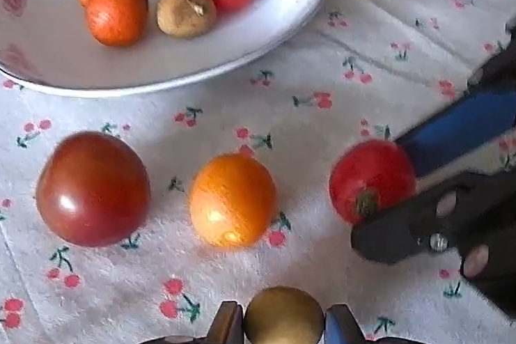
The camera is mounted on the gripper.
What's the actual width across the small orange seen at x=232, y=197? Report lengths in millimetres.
Somewhere near 31 millimetres.

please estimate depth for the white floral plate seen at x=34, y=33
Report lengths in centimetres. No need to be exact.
Approximately 24 centimetres.

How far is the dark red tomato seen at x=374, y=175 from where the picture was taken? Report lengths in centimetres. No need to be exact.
Roughly 17 centimetres.

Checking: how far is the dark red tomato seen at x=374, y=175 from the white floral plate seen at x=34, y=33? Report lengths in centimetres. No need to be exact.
About 19 centimetres.

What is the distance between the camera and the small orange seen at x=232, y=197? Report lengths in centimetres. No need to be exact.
About 18 centimetres from the camera.

